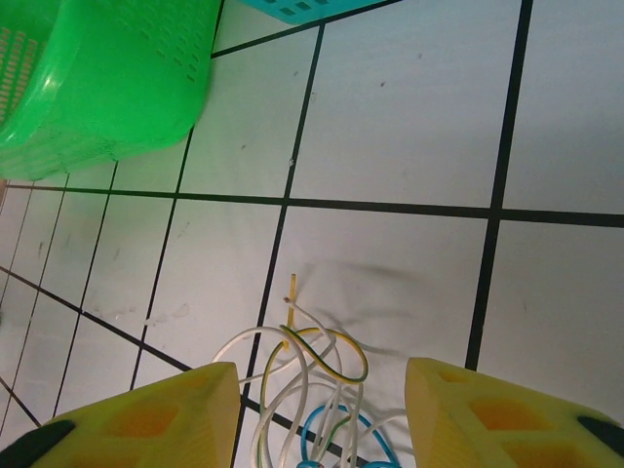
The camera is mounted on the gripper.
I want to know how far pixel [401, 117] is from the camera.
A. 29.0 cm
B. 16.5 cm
B.
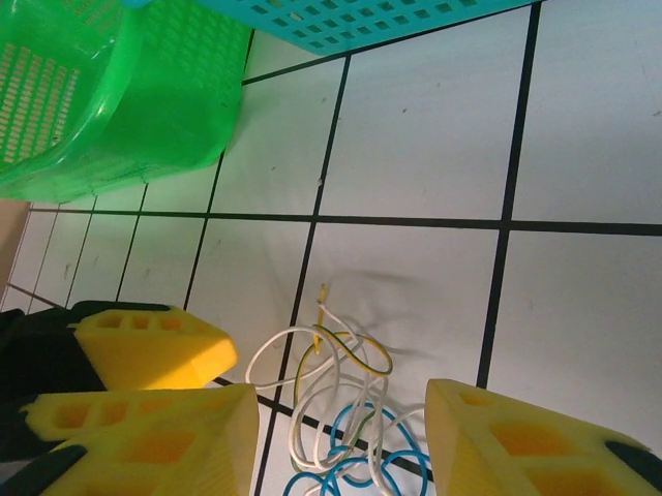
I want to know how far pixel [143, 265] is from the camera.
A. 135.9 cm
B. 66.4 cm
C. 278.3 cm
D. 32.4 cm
D.
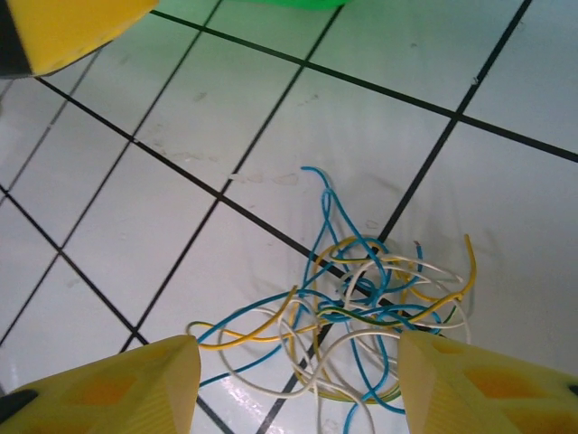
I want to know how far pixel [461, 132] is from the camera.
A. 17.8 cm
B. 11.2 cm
A.
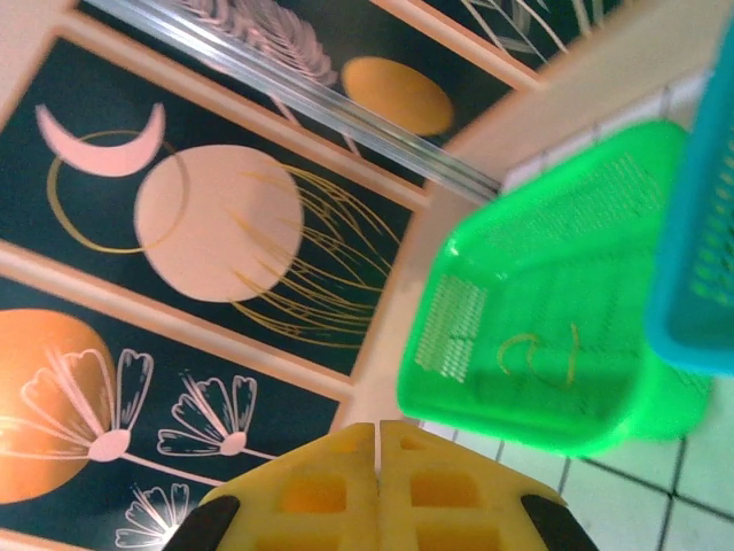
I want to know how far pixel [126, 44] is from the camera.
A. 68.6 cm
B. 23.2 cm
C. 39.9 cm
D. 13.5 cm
A.
